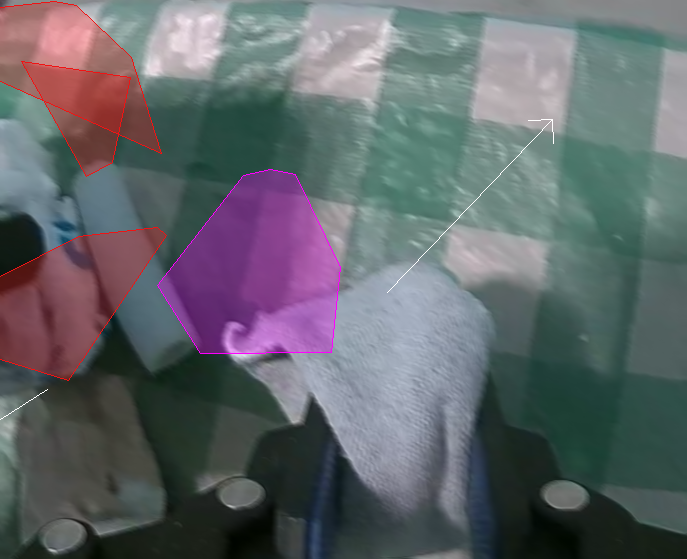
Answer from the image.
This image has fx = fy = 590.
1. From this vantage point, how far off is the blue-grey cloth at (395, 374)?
4.1 inches.
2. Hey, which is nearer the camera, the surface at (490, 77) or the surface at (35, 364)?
The surface at (35, 364).
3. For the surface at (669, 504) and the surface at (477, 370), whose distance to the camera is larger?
The surface at (669, 504).
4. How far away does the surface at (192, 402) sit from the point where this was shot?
7.0 inches.
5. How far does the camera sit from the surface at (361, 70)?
7.2 inches.
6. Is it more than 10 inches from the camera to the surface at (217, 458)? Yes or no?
No.
